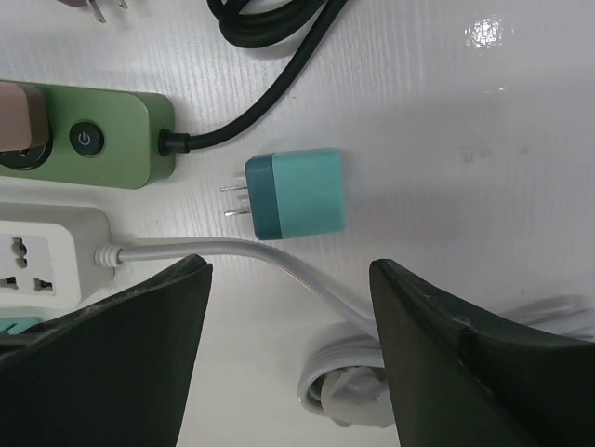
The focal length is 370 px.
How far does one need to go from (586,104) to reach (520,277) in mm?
94

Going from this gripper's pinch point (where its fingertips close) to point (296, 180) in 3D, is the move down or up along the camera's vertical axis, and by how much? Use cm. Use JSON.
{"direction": "up", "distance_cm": 3.7}

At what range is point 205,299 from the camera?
0.15 m

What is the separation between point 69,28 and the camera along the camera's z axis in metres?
0.18

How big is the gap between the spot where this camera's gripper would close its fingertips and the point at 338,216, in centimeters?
4.0

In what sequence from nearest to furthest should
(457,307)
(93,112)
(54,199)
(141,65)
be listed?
(457,307)
(93,112)
(141,65)
(54,199)

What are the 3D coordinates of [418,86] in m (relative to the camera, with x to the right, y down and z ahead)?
(0.061, -0.066, 0.179)

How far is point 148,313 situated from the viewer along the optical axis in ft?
0.30

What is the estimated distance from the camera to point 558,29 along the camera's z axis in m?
0.17

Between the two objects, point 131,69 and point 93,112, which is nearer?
point 93,112

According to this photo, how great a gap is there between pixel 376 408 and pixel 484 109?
162 millimetres

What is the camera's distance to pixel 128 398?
80mm

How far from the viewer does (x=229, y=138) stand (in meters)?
0.18

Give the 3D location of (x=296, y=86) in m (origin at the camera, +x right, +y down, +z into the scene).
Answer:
(0.001, -0.067, 0.183)

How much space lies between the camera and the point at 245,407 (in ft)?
0.79

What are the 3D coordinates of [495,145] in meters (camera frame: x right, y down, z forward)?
(0.102, -0.038, 0.185)

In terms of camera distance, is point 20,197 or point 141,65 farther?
point 20,197

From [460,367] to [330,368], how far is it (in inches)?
5.53

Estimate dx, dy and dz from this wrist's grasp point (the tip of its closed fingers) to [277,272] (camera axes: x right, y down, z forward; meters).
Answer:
(-0.008, 0.011, 0.063)

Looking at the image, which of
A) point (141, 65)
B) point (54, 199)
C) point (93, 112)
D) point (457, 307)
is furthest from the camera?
point (54, 199)

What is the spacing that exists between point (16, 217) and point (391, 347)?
191 mm

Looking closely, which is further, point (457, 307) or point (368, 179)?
point (368, 179)

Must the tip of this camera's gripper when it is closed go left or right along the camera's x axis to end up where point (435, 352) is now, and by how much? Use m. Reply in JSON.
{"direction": "right", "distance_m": 0.034}

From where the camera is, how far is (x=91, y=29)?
0.18m

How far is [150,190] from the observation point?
0.665 feet

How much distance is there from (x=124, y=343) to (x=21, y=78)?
185mm

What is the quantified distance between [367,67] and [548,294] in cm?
16.2
